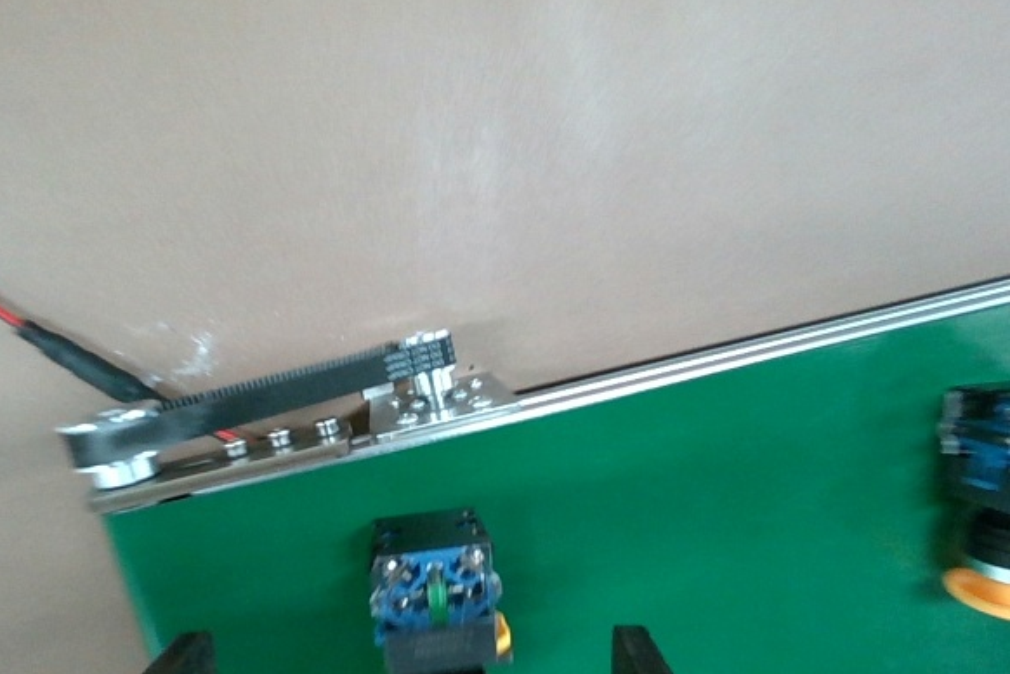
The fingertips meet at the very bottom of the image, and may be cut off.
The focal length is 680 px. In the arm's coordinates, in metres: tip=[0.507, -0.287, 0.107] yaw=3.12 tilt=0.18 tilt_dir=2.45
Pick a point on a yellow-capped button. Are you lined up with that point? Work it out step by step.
Yellow-capped button: at (441, 638)
Spot straight below the gripper: (410, 596)
Error right in the image ~ 0.008 m
Error up in the image ~ -0.010 m
Image right, in the arm's axes = (cos(yaw), sin(yaw)) = (cos(3.12), sin(3.12)) = (-1.000, 0.022)
Image up, in the arm's axes = (-sin(yaw), cos(yaw)) = (-0.022, -1.000)
Move = error right * image right + error up * image up = 0.008 * (-1.000, 0.022) + (-0.010) * (-0.022, -1.000) = (-0.008, 0.010) m
Target = tip + move = (0.507, -0.287) + (-0.008, 0.010) = (0.499, -0.277) m
Distance to move = sqrt((-0.008)**2 + 0.010**2) = 0.013 m
Lined up (within 0.02 m)? 0.013 < 0.02, so yes
